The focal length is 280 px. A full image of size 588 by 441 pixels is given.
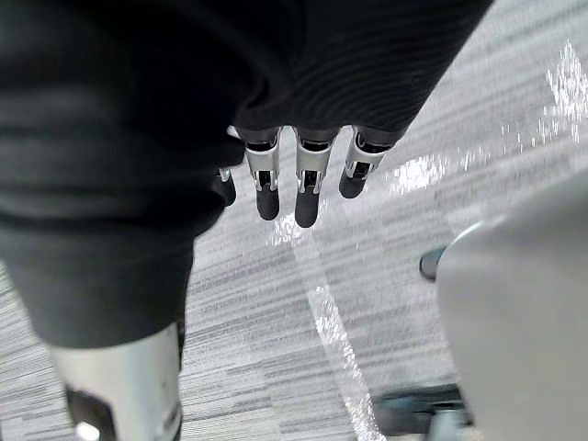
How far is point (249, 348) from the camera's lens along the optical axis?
0.64 metres

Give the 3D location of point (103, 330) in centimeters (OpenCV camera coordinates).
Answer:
(-3.6, 1.9, 5.4)

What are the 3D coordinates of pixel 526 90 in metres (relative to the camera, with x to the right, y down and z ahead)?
(0.412, -0.241, 0.471)

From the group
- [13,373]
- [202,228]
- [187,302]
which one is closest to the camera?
[202,228]

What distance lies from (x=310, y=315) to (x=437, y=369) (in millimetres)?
248

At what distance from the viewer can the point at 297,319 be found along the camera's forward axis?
1.948 ft

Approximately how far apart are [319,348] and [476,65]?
2.006 feet

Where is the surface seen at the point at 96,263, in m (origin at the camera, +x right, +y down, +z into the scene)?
(-0.034, 0.006, 0.050)

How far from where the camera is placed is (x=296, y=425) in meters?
0.59

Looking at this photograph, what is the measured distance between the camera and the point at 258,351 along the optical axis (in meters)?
0.63

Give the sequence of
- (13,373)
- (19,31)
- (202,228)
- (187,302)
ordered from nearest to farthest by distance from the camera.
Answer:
1. (19,31)
2. (202,228)
3. (187,302)
4. (13,373)

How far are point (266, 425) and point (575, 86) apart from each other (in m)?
0.87

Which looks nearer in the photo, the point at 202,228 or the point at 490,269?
the point at 202,228

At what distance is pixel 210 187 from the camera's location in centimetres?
6.4

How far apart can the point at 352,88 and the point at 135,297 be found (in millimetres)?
64

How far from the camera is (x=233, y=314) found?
654mm

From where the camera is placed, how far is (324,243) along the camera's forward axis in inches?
22.56

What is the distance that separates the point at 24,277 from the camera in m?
0.05

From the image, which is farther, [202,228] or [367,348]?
[367,348]

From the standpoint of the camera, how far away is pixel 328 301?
570mm

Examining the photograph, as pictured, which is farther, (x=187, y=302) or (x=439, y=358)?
(x=187, y=302)

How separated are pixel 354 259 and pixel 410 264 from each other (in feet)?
0.33
